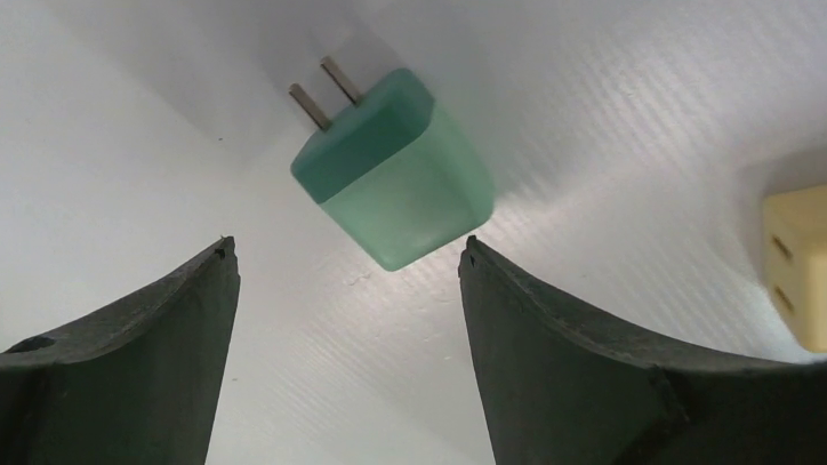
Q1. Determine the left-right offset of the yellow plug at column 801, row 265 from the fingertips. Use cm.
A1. 11.3 to the right

